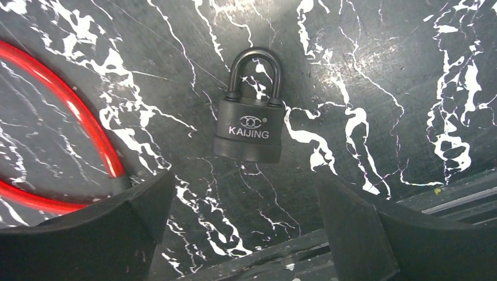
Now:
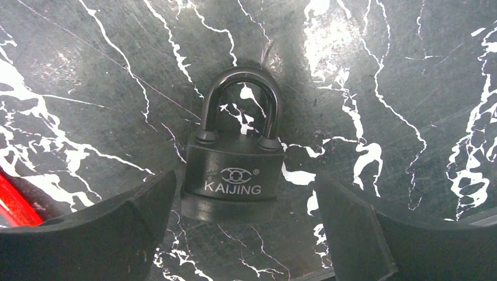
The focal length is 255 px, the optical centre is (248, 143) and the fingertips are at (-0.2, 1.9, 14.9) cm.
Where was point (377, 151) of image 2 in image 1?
[362, 115]
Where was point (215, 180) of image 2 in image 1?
[236, 125]
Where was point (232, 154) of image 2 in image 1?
[247, 106]
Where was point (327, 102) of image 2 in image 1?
[319, 74]
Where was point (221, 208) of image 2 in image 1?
[240, 147]
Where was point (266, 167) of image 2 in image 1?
[272, 116]
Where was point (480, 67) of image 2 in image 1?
[437, 45]
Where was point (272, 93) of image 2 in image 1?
[276, 64]
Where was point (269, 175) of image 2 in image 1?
[274, 123]
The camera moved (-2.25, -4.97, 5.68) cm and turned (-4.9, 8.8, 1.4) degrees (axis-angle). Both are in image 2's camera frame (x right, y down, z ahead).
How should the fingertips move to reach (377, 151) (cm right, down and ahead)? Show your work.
In image 1: (362, 115)
Lens distortion: small
Without the rotation = (362, 115) rotated by (4.9, -8.8, -1.4) degrees = (318, 93)
Parallax in x = 318 - 377 = -59 px
Pixels from centre = 318 - 248 = 70 px
Depth = (focal length × move right - pixels from centre × move ahead) / parallax = (255 × (-2.25) - 70 × 5.68) / (-59) = (-573.75 - 397.6) / (-59) = -971.35 / (-59) = 16.5 cm
Right of the camera = (x - centre x) × depth / focal length = (377 - 248) × 16.5 / 255 = 8.3 cm
Down from the camera = (y - centre y) × depth / focal length = (151 - 143) × 16.5 / 255 = 0.5 cm
Offset = (right, down, depth) - fingertips = (8.3, 0.5, 16.5) - (-0.2, 1.9, 14.9) = (8.5, -1.4, 1.6) cm
Is that point where the fingertips would close? no
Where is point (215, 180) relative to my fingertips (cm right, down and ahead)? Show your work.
In image 1: (236, 125)
Lens distortion: small
Without the rotation = (236, 125) rotated by (4.9, -8.8, -1.4) degrees = (195, 103)
Parallax in y = 103 - 180 = -77 px
Pixels from centre = 103 - 143 = -40 px
Depth = (focal length × move down - pixels from centre × move ahead) / parallax = (255 × (-4.97) - (-40) × 5.68) / (-77) = (-1267.35 - (-227.2)) / (-77) = -1040.15 / (-77) = 13.5 cm
Right of the camera = (x - centre x) × depth / focal length = (215 - 248) × 13.5 / 255 = -1.7 cm
Down from the camera = (y - centre y) × depth / focal length = (180 - 143) × 13.5 / 255 = 2.0 cm
Offset = (right, down, depth) - fingertips = (-1.7, 2.0, 13.5) - (-0.2, 1.9, 14.9) = (-1.5, 0.1, -1.4) cm
Is that point where the fingertips would close? maybe
